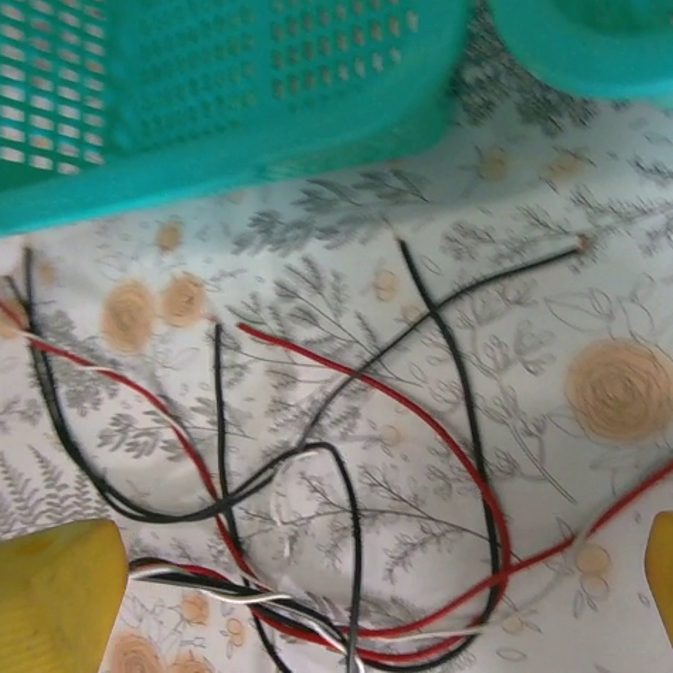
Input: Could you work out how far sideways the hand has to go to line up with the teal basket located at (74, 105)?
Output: 16.5 cm left
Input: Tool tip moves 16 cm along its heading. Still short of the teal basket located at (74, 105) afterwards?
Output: yes
